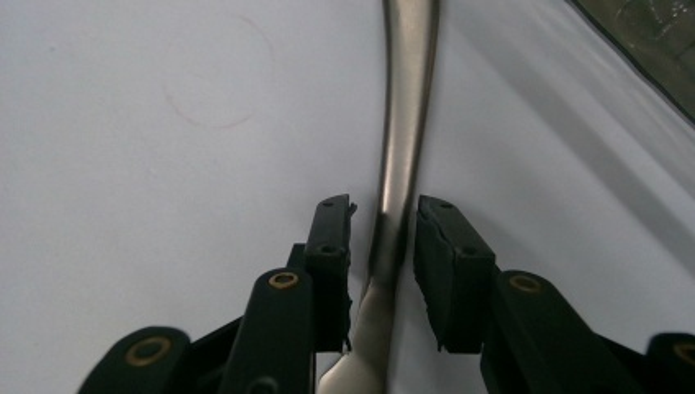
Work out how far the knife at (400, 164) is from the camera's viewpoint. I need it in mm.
Roughly 111 mm.
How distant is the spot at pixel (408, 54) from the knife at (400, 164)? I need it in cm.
Looks like 4 cm.
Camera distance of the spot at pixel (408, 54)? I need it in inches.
About 4 in from the camera.
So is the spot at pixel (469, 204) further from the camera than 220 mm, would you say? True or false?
False
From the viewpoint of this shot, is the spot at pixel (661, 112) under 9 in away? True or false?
True
